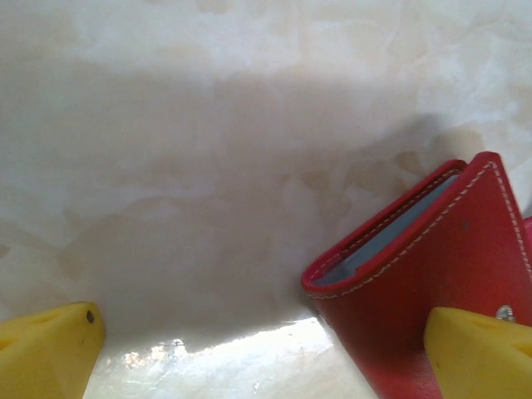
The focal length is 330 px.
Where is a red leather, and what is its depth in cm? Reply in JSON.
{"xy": [462, 257], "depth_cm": 9.6}
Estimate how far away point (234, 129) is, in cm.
9.9
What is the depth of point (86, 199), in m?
0.090
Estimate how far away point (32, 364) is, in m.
0.068
